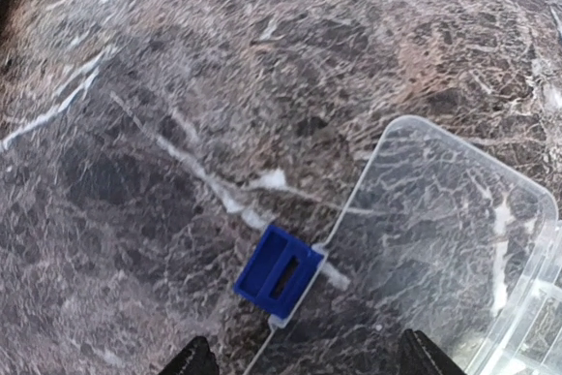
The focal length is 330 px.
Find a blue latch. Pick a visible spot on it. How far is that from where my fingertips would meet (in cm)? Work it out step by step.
Where the fingertips would meet: pixel (309, 352), depth: about 9.2 cm
Blue latch: pixel (278, 273), depth: about 10.2 cm
Ahead = object depth - fingertip depth = 10.2 - 9.2 = 1.0 cm
Right of the fingertips: about -1.0 cm
Down from the fingertips: about -2.3 cm
Distance = sqrt(ahead^2 + right^2 + down^2) = sqrt(1.0^2 + (-1.0)^2 + (-2.3)^2) = 2.7 cm
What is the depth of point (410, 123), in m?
0.105
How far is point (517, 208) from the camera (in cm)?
9.8
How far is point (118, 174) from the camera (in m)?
0.114
